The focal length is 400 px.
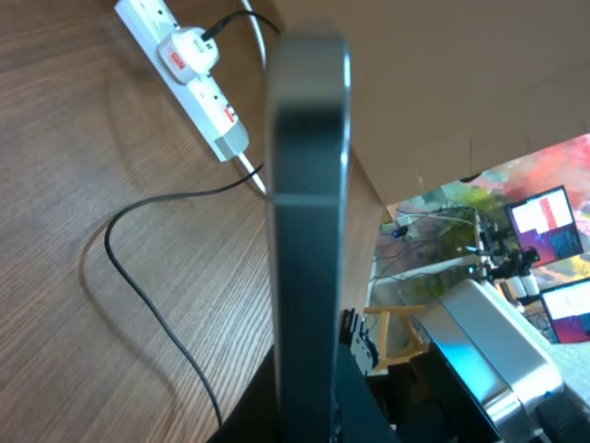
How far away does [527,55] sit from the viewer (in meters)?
0.690

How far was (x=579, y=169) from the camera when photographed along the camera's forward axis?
2.071 m

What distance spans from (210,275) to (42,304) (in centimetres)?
17.0

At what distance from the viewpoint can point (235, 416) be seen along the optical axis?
0.061m

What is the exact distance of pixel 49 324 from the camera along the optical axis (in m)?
0.291

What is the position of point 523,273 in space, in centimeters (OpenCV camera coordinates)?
(107.2, 24.6, 181.7)

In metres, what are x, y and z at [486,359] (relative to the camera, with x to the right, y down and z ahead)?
(0.057, 0.042, 0.117)

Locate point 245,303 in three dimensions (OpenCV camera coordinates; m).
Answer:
(-0.058, 0.095, 0.466)

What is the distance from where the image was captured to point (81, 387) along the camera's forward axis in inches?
11.63

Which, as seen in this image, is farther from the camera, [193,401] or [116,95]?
[116,95]

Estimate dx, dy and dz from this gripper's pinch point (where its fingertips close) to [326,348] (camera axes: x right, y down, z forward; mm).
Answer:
(1, -16, -39)

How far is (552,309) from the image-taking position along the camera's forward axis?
2.260 m

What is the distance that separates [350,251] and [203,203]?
0.358 meters

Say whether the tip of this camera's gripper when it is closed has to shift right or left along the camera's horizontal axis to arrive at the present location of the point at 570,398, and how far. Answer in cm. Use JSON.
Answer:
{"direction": "right", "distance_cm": 7.3}

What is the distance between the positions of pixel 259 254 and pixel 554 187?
2.228m

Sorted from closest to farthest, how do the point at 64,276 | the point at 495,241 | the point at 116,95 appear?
the point at 64,276 → the point at 116,95 → the point at 495,241

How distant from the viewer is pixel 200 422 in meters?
0.369

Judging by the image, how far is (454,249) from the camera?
2.319m

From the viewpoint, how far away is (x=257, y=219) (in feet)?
1.753

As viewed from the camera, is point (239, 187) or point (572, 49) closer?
point (239, 187)

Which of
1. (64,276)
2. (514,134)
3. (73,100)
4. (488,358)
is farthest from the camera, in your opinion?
(514,134)

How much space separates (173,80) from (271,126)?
0.460 metres

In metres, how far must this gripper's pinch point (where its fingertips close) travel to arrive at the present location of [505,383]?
0.060

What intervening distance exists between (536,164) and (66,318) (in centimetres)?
241.6

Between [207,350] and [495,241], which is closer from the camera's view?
[207,350]

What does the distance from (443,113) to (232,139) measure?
493 mm

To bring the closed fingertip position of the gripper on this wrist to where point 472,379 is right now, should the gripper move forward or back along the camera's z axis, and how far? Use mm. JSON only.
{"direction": "forward", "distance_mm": 21}
